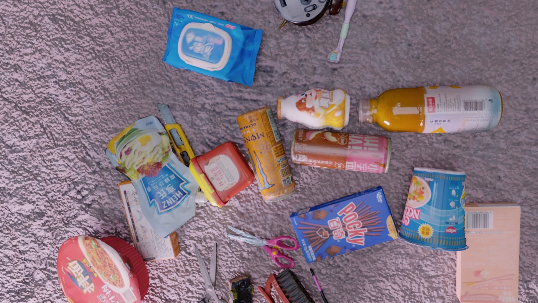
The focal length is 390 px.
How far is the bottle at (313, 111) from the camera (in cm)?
59.1
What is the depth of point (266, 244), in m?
0.65
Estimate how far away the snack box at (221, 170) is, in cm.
62.8
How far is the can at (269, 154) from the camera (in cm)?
61.9
